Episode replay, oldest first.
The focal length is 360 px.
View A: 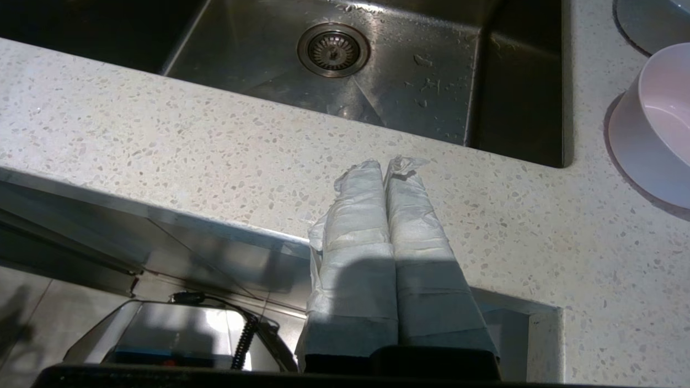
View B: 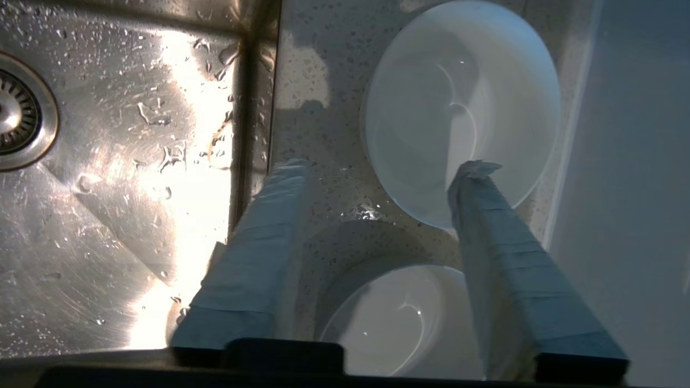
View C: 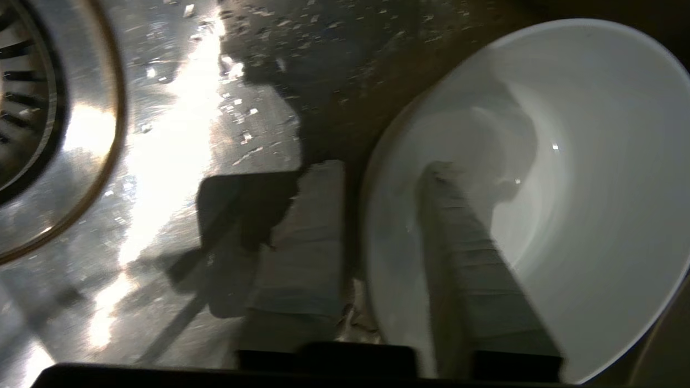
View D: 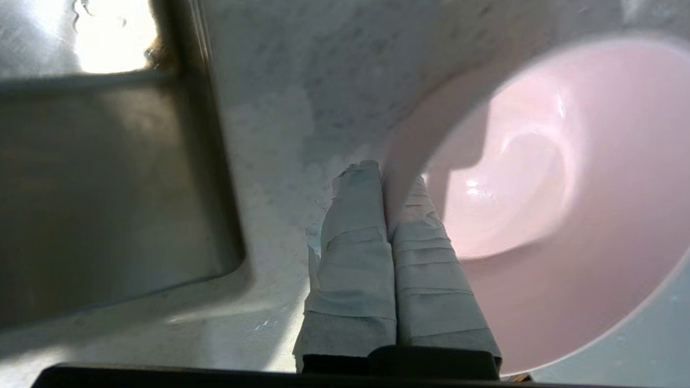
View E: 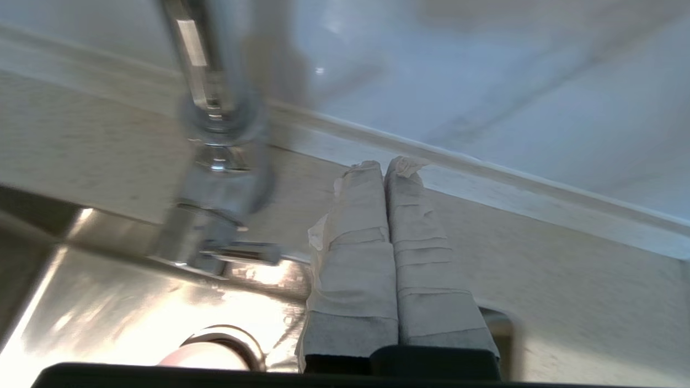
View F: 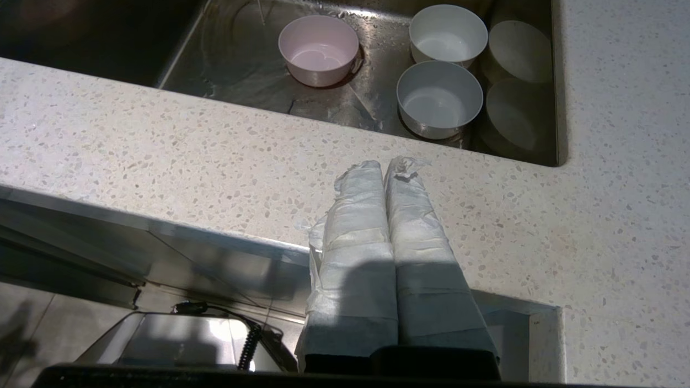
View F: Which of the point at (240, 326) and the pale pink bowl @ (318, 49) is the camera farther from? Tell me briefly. the point at (240, 326)
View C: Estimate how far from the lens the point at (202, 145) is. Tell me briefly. Roughly 10.9 centimeters from the viewpoint.
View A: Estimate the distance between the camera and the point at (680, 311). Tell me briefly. I'd estimate 21.2 centimeters.
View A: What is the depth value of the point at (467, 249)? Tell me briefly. 22.7 centimeters, roughly.
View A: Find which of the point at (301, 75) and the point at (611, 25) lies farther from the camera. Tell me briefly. The point at (301, 75), it's more distant.
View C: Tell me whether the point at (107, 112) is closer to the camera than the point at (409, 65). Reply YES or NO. YES
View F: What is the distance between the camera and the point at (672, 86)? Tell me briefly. That's 28.5 centimeters.
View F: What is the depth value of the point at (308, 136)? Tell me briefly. Looks like 25.1 centimeters.
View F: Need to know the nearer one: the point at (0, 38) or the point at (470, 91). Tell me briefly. The point at (0, 38) sits closer.
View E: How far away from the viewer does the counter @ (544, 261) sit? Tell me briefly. Roughly 28.1 centimeters from the viewpoint.
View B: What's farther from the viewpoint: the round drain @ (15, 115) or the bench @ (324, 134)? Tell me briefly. The round drain sits farther back.
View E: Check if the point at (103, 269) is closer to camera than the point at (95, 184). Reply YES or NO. NO
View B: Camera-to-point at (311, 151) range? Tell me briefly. About 20.6 centimeters from the camera.
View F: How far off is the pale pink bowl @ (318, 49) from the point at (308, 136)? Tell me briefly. About 37.2 centimeters.
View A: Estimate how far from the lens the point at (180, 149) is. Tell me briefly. I'd estimate 23.9 centimeters.
